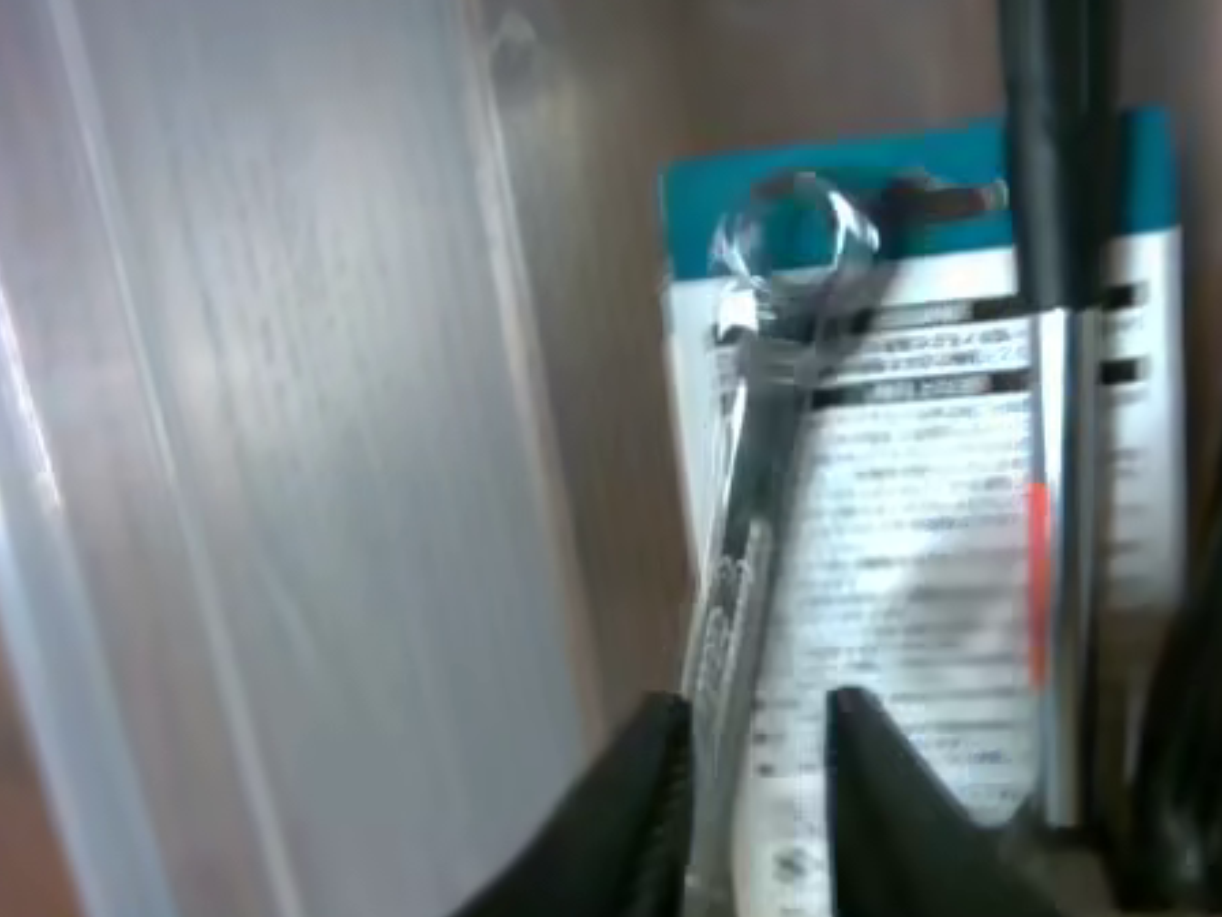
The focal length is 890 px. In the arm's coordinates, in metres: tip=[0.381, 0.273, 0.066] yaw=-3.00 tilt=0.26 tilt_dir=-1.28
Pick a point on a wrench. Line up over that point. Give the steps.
Wrench: at (751, 468)
Where the gripper would land: (755, 602)
Gap right in the image ≈ -0.001 m
Gap up in the image ≈ 0.021 m
Image right, in the arm's axes = (cos(yaw), sin(yaw)) = (cos(-3.00), sin(-3.00)) = (-0.990, -0.141)
Image up, in the arm's axes = (-sin(yaw), cos(yaw)) = (0.141, -0.990)
Move = gap right * image right + gap up * image up = -0.001 * (-0.990, -0.141) + 0.021 * (0.141, -0.990) = (0.004, -0.021) m
Goal = tip + move = (0.381, 0.273) + (0.004, -0.021) = (0.385, 0.252) m
Length of the move = sqrt(0.004^2 + (-0.021)^2) = 0.021 m
Lined up before the move (within 0.02 m)? 0.021 >= 0.02, so no
